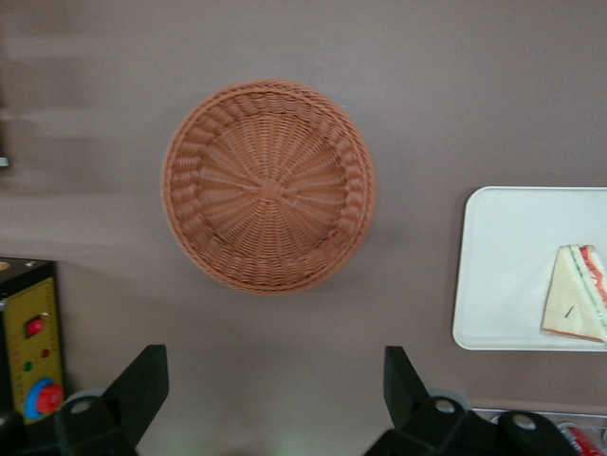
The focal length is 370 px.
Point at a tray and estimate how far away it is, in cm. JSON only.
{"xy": [517, 227], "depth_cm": 55.6}
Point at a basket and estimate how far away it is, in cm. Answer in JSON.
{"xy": [268, 176], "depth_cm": 53.6}
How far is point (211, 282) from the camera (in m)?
0.59
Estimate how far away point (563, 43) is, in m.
0.50
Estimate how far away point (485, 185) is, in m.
0.55
